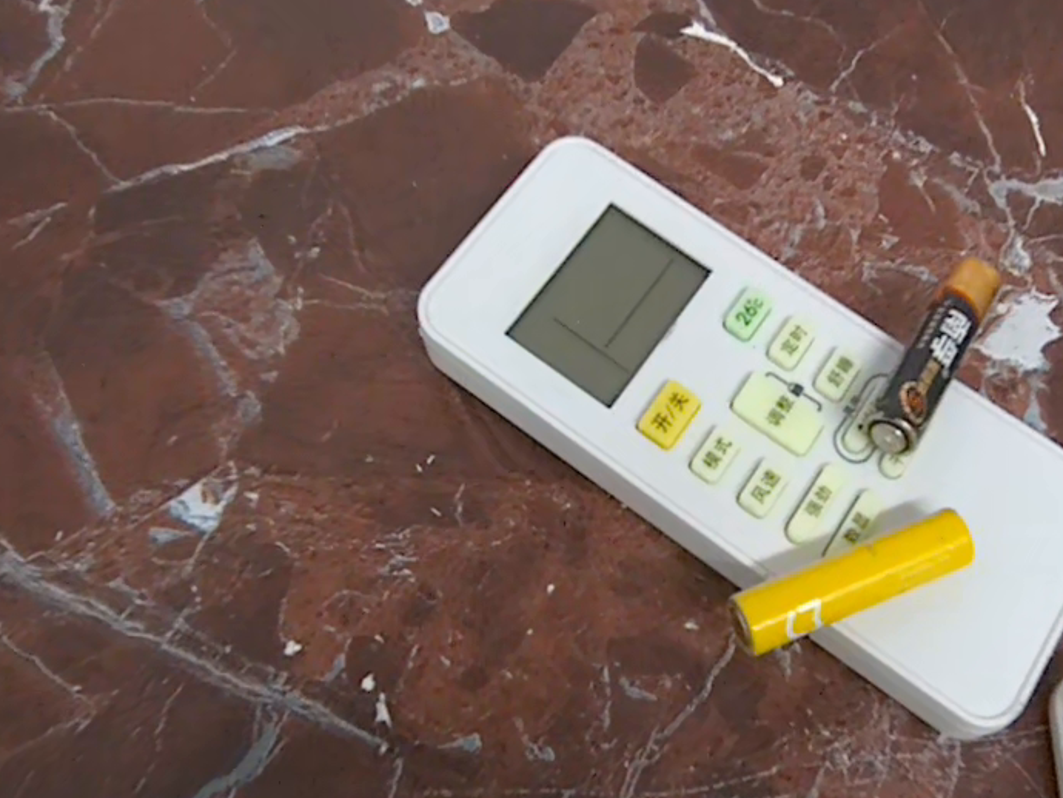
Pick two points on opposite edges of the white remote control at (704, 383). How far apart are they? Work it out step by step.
Real size ≈ 13.1 cm
Edges: (477, 226), (1062, 632)
Apparent size = √((1062 − 477)² + (632 − 226)²) = 712 px
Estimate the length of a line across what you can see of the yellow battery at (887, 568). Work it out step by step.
Real size ≈ 4.4 cm
Edges: (736, 629), (971, 535)
Apparent size = √((971 − 736)² + (629 − 535)²) = 253 px
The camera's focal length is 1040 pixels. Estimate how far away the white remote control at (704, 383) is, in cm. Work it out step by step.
Distance from the camera = focal length × real size ÷ apparent size = 1040 × 13.1 ÷ 712 = 19.1 cm
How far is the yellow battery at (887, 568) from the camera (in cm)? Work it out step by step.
Distance from the camera = focal length × real size ÷ apparent size = 1040 × 4.4 ÷ 253 = 18.1 cm
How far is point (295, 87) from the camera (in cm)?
23.5
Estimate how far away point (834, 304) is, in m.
0.206
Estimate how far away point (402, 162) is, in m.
0.231
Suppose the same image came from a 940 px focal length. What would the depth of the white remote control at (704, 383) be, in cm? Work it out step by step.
Distance from the camera = focal length × real size ÷ apparent size = 940 × 13.1 ÷ 712 = 17.3 cm
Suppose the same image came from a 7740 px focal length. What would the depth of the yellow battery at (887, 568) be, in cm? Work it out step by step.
Distance from the camera = focal length × real size ÷ apparent size = 7740 × 4.4 ÷ 253 = 134.6 cm
